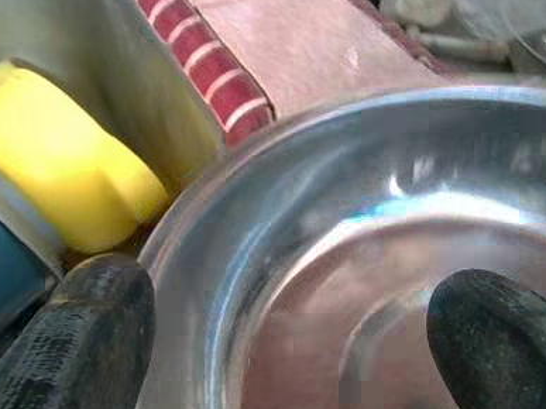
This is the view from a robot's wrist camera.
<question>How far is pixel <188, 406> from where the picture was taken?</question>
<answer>10.9 cm</answer>
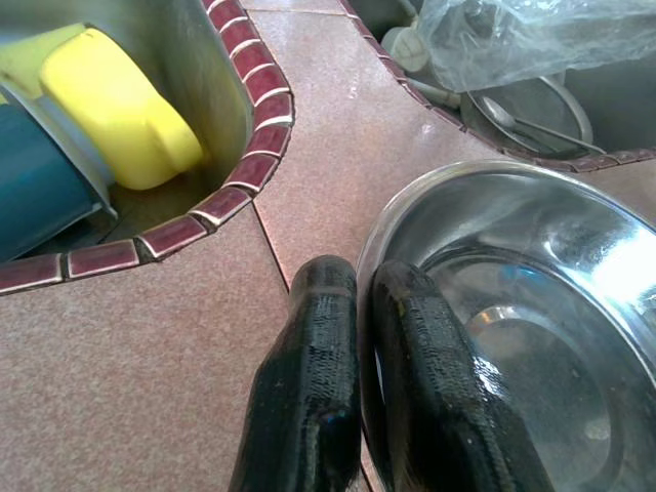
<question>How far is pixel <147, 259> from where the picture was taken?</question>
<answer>12.3 cm</answer>
